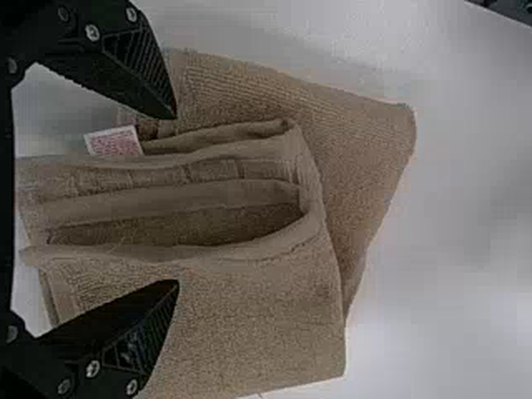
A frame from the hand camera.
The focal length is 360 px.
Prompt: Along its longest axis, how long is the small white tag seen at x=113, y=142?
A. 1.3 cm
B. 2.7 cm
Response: B.

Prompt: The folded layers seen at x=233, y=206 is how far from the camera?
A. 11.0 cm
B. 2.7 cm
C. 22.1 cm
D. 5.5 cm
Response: C.

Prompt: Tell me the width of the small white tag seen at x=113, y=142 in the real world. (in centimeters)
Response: 1.4 cm.

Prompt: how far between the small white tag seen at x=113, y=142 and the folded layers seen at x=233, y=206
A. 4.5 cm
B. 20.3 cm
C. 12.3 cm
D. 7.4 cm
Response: D.

